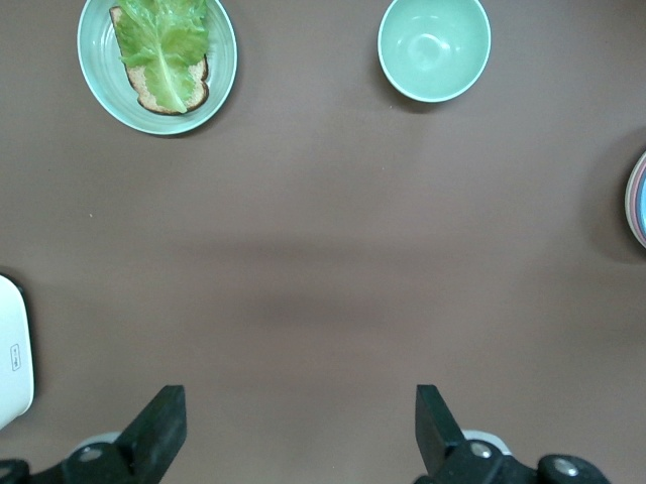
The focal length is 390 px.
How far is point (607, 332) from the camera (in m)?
0.59
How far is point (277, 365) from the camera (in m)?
0.60
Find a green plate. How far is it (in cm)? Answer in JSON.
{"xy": [104, 71], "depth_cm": 50.2}
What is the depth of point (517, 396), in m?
0.61
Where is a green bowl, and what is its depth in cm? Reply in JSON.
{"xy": [434, 42], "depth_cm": 49.4}
